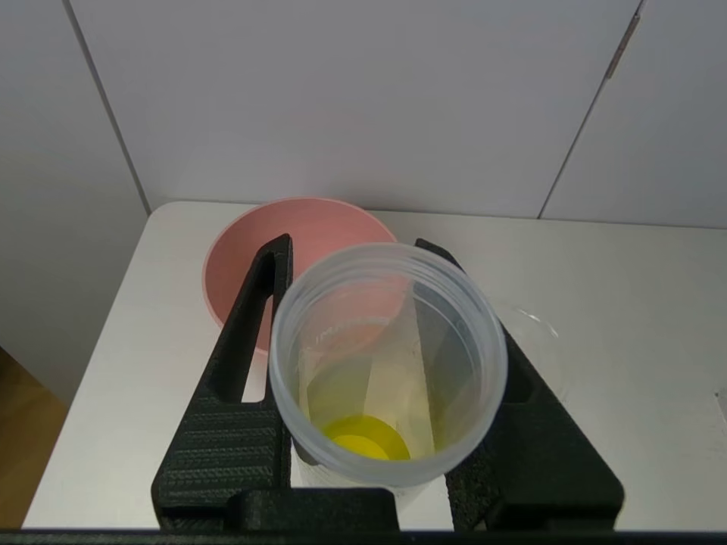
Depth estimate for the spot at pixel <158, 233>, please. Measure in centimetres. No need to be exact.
47 centimetres
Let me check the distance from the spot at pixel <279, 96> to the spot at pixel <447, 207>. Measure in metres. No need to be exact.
0.20 metres
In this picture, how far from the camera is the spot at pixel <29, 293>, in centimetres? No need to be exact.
66 centimetres
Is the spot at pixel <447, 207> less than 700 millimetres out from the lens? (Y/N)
Y
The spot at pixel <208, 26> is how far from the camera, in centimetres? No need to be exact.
35 centimetres
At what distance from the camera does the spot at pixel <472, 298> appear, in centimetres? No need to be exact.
8 centimetres
